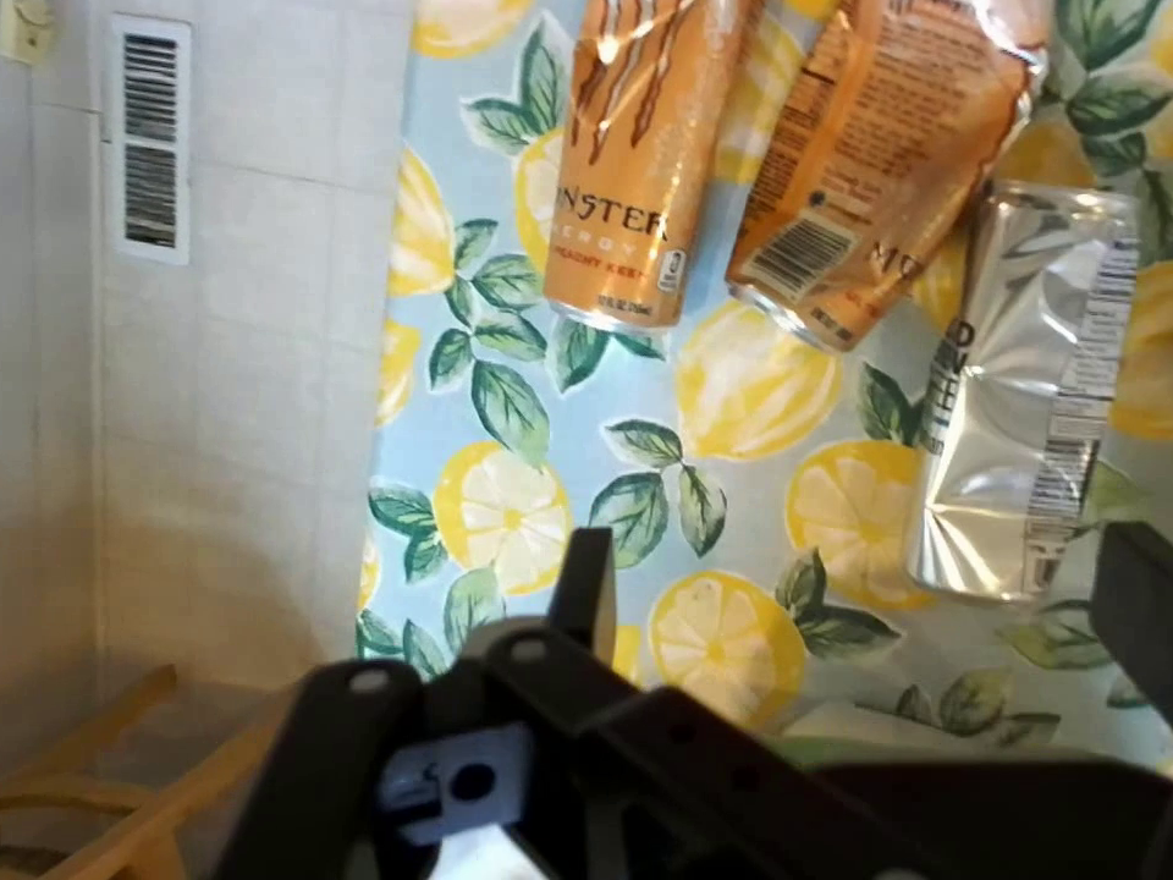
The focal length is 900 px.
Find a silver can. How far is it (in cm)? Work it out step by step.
Pixel: (1020, 392)
Edges: (978, 597), (1061, 189)
Size in the image = √((1061 − 978)² + (597 − 189)²) = 416 px
Actual size ≈ 14.4 cm
Distance = focal length × actual size / size in the image = 900 × 14.4 / 416 = 31.2 cm
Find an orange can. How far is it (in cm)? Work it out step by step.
Pixel: (907, 111)
Edges: (794, 87), (968, 197)
Size in the image = √((968 − 794)² + (197 − 87)²) = 206 px
Actual size ≈ 7.6 cm
Distance = focal length × actual size / size in the image = 900 × 7.6 / 206 = 33.2 cm
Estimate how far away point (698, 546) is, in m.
0.409
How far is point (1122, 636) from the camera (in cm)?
15.1
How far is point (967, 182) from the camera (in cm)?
30.9
